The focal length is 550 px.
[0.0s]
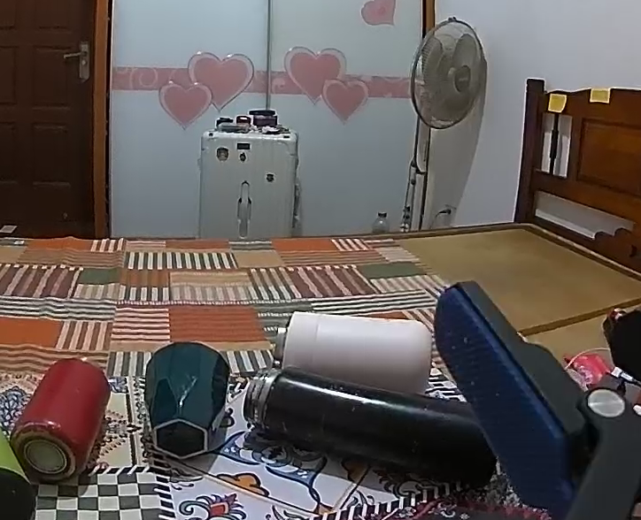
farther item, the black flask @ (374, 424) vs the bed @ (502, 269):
the bed
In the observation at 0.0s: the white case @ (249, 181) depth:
6.6ft
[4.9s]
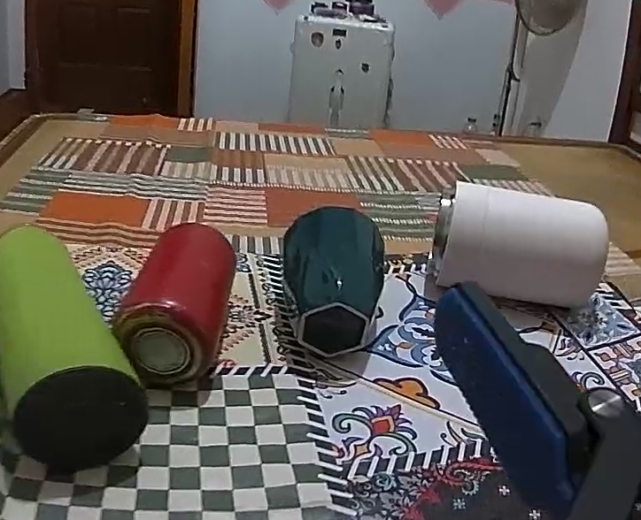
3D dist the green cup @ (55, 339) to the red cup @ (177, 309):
0.2ft
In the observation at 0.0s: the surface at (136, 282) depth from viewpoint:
4.0ft
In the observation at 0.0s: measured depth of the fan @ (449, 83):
6.5ft
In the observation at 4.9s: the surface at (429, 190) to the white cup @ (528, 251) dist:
2.6ft
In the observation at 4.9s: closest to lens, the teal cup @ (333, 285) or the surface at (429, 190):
the teal cup @ (333, 285)
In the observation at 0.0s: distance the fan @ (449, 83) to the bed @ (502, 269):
2.8ft
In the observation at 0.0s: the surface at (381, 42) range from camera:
7.8ft
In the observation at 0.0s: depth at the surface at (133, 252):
4.7ft
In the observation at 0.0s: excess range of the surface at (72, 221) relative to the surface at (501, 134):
2.2ft
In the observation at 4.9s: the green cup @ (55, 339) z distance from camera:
0.7ft
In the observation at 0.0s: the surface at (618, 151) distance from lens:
4.8ft
